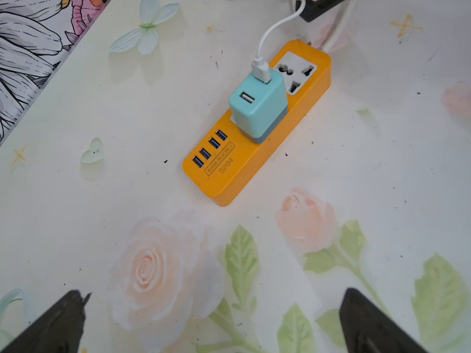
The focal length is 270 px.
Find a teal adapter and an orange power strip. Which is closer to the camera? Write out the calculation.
Teal adapter: pixel (256, 106), depth ≈ 19.3 cm
Orange power strip: pixel (225, 176), depth ≈ 23.3 cm
Comparison: 19.3 < 23.3
Closer to the camera: teal adapter
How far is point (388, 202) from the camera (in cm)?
21.0
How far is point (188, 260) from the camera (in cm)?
24.8
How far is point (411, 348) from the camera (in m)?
0.07
